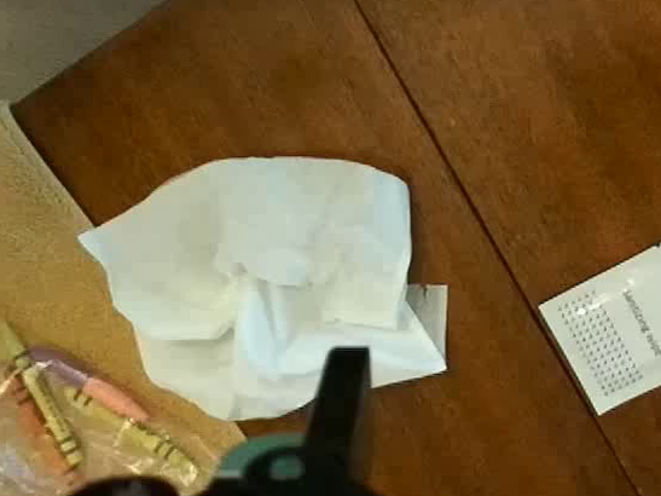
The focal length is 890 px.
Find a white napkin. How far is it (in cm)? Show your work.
Position in the image: (255, 257)
Opposite edges: (129, 320), (410, 244)
Size in pixels = √((410 - 129)² + (320 - 244)²) = 291 px
Actual size ≈ 14.8 cm
Distance = focal length × actual size / size in pixels = 890 × 14.8 / 291 = 45.3 cm
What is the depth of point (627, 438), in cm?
44.5
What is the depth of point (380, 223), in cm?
41.6
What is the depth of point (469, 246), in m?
0.437
